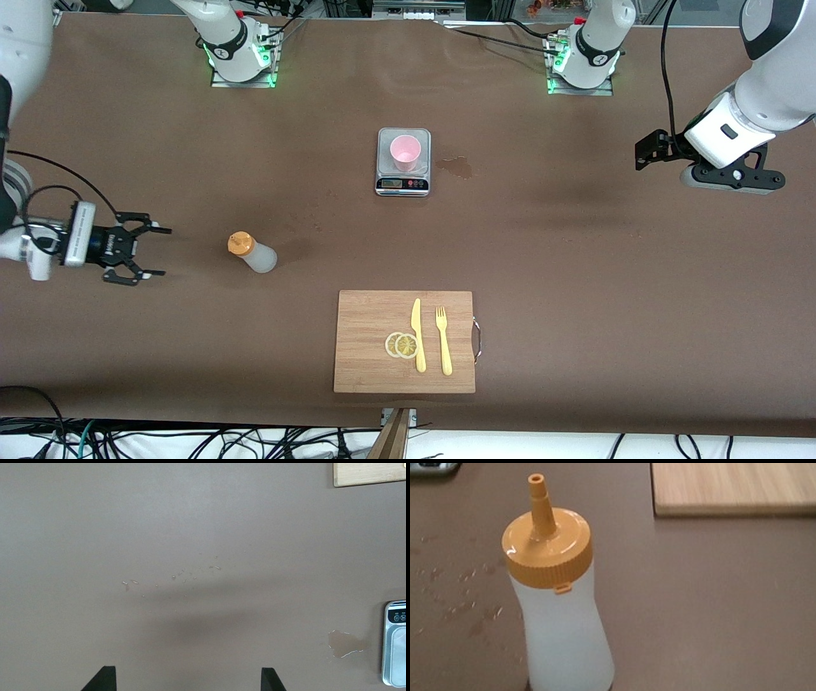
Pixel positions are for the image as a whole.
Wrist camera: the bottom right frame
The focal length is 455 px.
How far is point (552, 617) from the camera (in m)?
0.29
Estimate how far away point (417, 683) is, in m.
0.38
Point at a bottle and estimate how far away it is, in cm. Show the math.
Pixel: (561, 613)
Edges: (518, 600), (594, 585)
Size in the image = √((594 - 518)² + (600 - 585)²) = 77 px
Actual size ≈ 4.9 cm
Distance = focal length · actual size / size in the image = 455 · 4.9 / 77 = 29.0 cm
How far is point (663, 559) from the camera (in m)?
0.48
